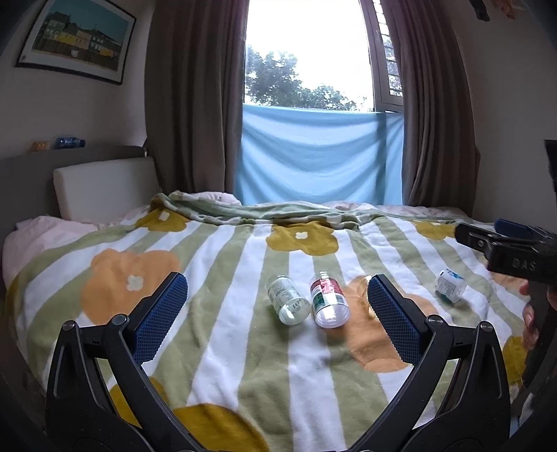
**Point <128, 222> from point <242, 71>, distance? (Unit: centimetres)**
around 94.2 centimetres

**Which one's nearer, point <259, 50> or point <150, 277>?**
point <150, 277>

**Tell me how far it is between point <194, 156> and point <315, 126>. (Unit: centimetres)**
around 71.2 centimetres

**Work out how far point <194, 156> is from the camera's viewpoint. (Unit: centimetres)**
around 102.8 centimetres

